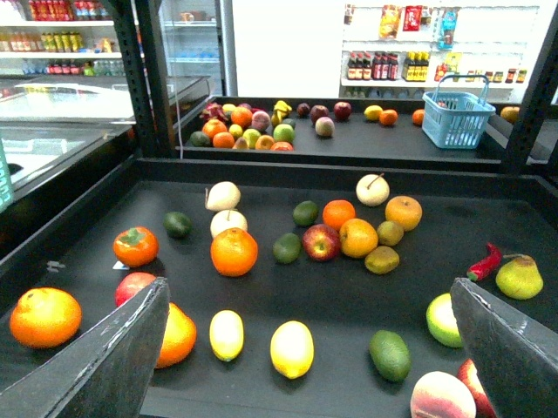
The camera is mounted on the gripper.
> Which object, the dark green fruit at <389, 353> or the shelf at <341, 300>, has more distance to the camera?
shelf
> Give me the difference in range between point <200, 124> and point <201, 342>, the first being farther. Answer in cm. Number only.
103.4
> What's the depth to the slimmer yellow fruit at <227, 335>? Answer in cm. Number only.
54.1
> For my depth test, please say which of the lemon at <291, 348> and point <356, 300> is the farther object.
point <356, 300>
